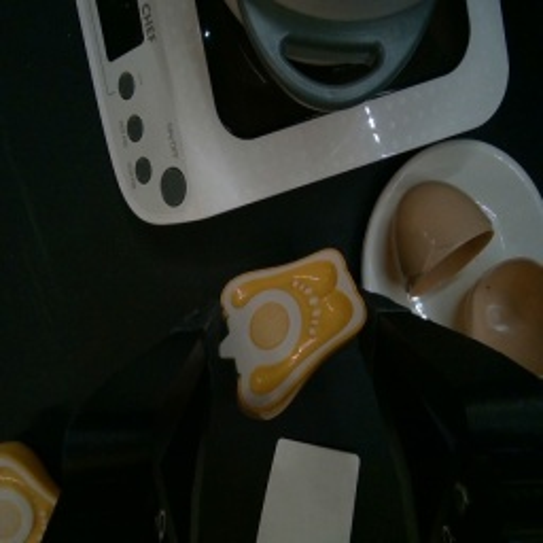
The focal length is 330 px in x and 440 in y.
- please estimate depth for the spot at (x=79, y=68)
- 16.8 centimeters.
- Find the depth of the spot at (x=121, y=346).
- 17.2 centimeters.
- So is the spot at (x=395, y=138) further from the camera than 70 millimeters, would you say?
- Yes.
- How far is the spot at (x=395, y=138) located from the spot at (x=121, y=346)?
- 15.7 centimeters.
